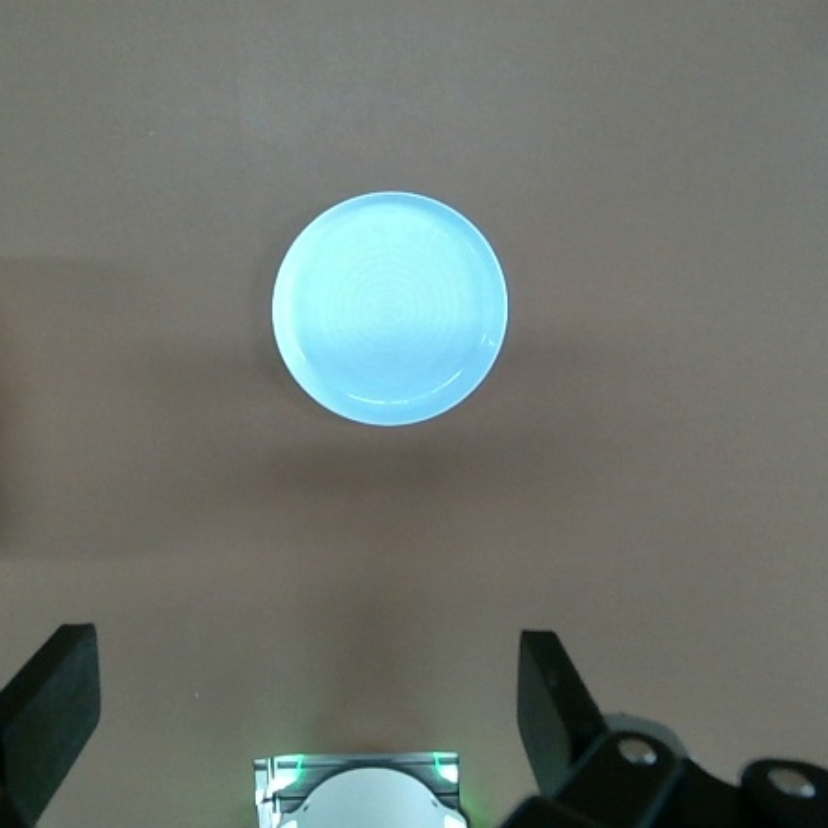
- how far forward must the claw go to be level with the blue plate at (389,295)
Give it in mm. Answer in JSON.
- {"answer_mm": 421}
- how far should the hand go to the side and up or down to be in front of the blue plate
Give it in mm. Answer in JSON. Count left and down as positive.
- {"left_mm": -35, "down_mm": -84}
